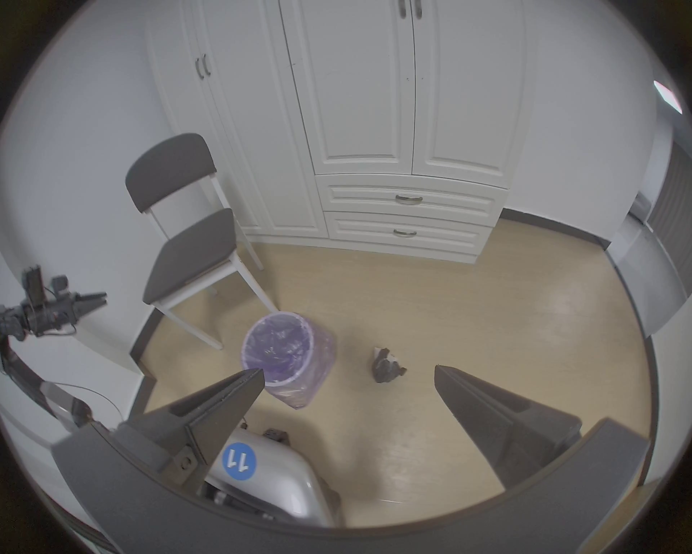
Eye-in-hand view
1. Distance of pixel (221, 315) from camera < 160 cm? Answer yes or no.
yes
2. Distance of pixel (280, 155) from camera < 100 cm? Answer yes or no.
yes
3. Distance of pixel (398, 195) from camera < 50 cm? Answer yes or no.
no
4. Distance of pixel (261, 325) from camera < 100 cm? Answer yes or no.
yes
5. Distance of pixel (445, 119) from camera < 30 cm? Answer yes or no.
no
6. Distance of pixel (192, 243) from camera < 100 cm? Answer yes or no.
yes
